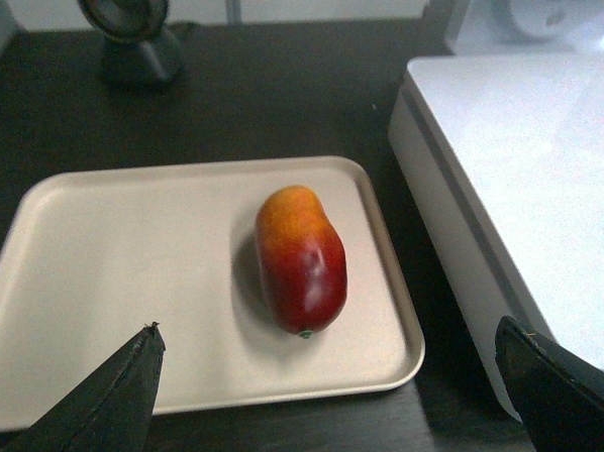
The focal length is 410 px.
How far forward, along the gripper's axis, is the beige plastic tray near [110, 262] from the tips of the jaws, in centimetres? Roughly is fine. 20
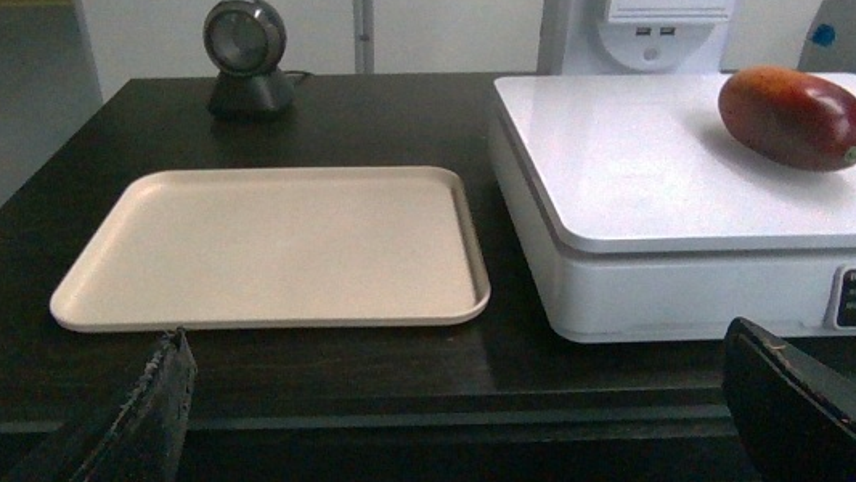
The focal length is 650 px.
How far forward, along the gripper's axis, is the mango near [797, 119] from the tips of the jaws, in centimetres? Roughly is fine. 30
